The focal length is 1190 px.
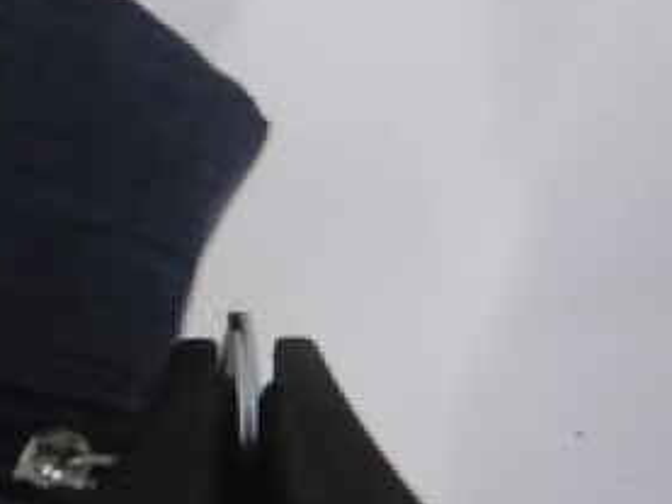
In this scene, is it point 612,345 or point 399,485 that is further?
point 612,345

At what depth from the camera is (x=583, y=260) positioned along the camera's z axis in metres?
0.356

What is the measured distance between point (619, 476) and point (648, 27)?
133 millimetres

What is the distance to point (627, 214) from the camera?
35.9 centimetres

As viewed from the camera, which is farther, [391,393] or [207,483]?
[391,393]

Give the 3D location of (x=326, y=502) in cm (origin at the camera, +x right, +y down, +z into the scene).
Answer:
(-0.1, 1.8, 8.8)

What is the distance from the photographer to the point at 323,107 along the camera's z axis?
328mm

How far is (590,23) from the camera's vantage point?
1.163 feet

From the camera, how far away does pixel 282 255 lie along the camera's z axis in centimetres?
32.5

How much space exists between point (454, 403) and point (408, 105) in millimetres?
85

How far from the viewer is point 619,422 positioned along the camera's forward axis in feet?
1.184

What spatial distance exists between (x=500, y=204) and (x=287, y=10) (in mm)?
83

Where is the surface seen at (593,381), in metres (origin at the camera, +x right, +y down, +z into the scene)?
(0.075, 0.037, 0.358)

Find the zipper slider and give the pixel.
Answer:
[59,464]

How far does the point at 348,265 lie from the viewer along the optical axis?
33.1 centimetres

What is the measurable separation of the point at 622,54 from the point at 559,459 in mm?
120

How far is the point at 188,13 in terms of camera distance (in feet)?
1.030
